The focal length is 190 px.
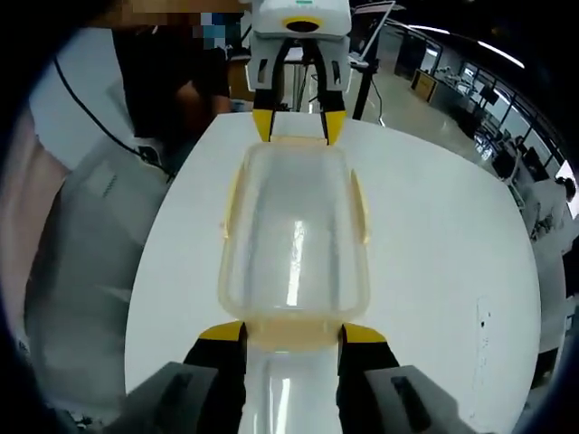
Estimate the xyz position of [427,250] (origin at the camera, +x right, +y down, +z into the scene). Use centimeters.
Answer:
(21.8, 2.9, 24.9)

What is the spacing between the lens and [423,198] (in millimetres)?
301

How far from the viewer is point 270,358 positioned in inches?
7.09

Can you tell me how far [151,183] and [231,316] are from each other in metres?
0.301

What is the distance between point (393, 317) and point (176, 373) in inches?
9.50

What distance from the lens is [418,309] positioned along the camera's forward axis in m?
0.206

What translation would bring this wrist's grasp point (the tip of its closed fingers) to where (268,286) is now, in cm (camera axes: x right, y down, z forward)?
(-3.3, -0.6, 4.5)

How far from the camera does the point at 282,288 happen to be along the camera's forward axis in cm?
17.1

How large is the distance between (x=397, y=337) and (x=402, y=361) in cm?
3.6

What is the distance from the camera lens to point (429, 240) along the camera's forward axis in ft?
0.845

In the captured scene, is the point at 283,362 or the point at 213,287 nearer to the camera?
the point at 283,362

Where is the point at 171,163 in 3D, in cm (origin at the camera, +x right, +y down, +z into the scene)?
(-54.1, -31.6, 69.4)

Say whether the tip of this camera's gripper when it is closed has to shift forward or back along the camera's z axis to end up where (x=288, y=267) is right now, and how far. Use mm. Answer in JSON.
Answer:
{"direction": "forward", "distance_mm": 53}

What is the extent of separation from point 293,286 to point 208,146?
34.2cm

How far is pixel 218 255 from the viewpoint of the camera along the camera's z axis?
0.774 ft

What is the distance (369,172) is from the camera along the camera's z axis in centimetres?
32.1

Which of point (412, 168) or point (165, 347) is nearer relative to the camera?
point (165, 347)

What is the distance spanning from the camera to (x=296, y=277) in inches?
6.93

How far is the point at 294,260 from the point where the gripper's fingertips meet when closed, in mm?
63

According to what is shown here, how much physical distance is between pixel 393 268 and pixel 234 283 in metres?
0.206

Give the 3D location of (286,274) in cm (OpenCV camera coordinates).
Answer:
(-0.5, 3.9, 17.8)

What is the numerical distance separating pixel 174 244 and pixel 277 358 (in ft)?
0.679

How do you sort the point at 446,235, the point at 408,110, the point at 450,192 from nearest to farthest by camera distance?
the point at 446,235 → the point at 450,192 → the point at 408,110

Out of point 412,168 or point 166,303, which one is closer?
point 166,303

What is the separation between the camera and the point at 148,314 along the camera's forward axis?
18.9 centimetres

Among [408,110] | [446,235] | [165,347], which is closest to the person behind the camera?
[165,347]

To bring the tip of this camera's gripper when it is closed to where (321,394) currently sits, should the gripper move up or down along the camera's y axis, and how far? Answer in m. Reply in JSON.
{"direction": "down", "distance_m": 0.130}
